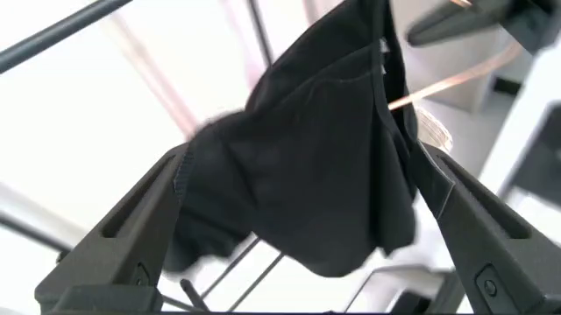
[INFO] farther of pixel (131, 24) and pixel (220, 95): pixel (220, 95)
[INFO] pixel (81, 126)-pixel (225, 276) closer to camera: pixel (81, 126)
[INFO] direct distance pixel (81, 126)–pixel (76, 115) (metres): 0.042
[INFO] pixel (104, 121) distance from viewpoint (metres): 1.002
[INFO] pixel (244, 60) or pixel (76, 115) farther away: pixel (244, 60)
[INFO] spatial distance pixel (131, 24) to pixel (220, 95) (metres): 0.459
